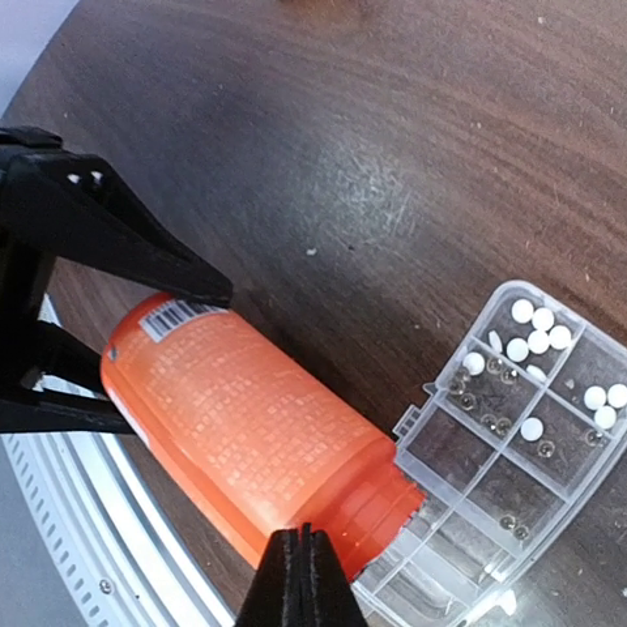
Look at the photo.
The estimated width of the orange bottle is 0.047 m.
